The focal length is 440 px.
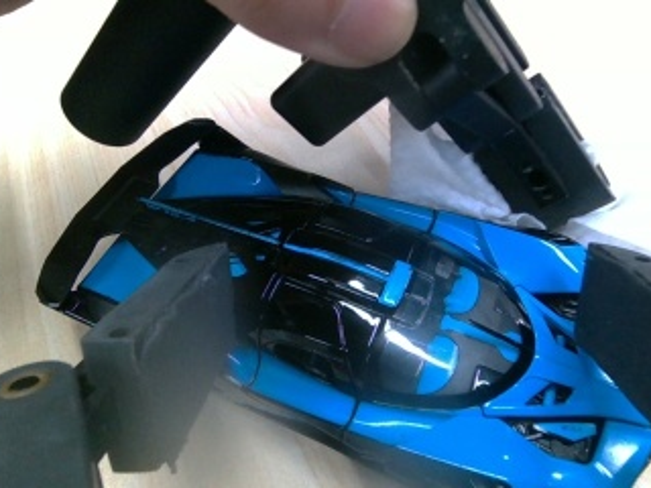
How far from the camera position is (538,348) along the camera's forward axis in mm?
93

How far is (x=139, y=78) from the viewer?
125mm

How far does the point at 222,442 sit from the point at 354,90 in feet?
0.304

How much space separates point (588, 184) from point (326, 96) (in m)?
0.072

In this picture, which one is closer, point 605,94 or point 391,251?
point 391,251

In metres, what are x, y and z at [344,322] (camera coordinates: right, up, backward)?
(0.004, -0.017, -0.094)

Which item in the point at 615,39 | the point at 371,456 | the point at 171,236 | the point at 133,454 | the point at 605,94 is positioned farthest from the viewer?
the point at 615,39

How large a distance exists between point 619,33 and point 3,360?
0.900 ft

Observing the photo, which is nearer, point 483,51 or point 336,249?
point 483,51

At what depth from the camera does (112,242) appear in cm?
12.6

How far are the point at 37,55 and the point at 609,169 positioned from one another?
0.941 ft

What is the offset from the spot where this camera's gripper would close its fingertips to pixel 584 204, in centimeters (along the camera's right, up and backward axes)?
(5.0, 1.7, -0.2)

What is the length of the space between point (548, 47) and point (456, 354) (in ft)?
0.558

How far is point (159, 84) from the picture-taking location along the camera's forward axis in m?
0.128

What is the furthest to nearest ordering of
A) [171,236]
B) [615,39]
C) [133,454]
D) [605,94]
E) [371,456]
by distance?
[615,39] → [605,94] → [171,236] → [371,456] → [133,454]

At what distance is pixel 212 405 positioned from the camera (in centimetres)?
12.2

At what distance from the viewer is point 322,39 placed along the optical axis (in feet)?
0.224

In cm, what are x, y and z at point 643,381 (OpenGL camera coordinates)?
(4.9, -2.1, -6.3)

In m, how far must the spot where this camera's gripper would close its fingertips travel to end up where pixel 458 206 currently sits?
0.027

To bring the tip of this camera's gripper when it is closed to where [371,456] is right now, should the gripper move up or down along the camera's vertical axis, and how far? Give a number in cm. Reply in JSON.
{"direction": "down", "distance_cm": 3.7}

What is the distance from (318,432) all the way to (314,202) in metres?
0.056

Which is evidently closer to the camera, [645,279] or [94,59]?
[645,279]

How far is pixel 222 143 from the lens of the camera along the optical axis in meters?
0.137

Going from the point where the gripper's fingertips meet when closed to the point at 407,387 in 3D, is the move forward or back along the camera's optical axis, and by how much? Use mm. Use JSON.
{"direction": "back", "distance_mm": 20}

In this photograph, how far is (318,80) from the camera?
97 millimetres

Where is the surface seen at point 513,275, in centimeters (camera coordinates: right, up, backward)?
(4.6, -0.8, -10.4)

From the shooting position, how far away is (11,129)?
0.705 ft
